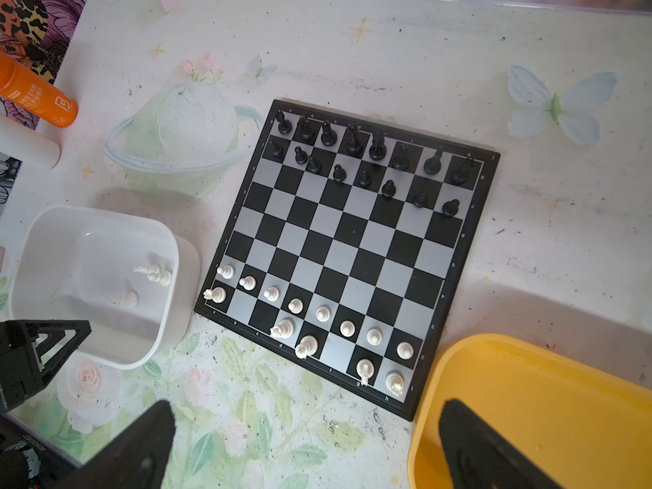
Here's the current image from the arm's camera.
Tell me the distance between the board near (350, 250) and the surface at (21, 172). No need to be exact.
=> 60cm
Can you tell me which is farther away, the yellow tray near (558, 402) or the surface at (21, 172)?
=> the surface at (21, 172)
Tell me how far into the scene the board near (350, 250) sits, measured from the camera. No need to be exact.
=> 32cm
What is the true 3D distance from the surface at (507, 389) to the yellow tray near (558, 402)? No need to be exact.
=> 4cm
